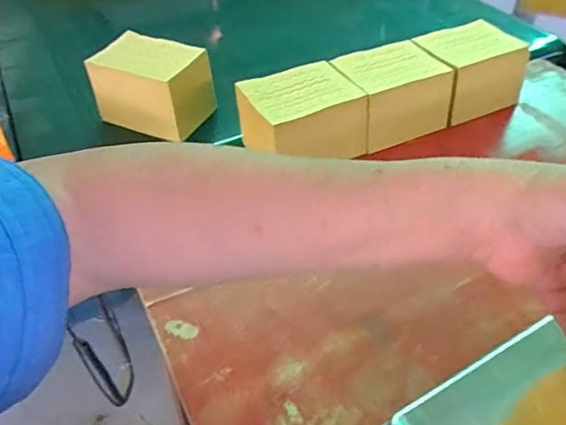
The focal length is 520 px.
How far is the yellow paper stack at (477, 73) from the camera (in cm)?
93.1
